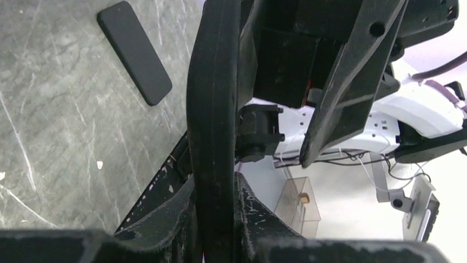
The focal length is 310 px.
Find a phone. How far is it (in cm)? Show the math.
Position in the image: (116, 18)
Endpoints: (110, 7), (163, 97)
Size in pixels = sqrt((163 - 110)**2 + (97 - 7)**2) = 104 px
Actual size ~ 14.6 cm
Distance from the camera = focal length * actual size / size in pixels = 310 * 14.6 / 104 = 43.5 cm
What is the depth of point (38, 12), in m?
0.34
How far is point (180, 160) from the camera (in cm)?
50.1
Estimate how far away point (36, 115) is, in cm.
31.6
